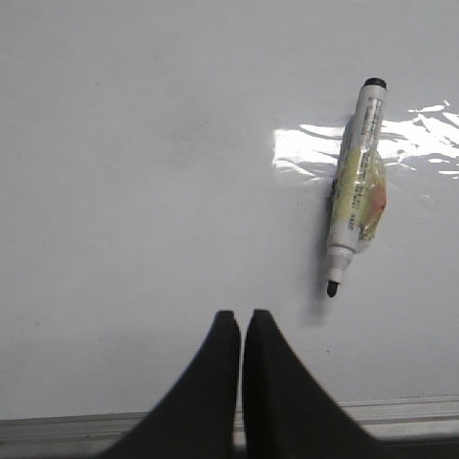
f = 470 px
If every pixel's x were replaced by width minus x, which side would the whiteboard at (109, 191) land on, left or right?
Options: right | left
right
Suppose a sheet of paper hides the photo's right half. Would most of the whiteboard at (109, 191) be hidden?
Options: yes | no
no
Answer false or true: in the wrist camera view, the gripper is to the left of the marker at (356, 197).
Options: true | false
true
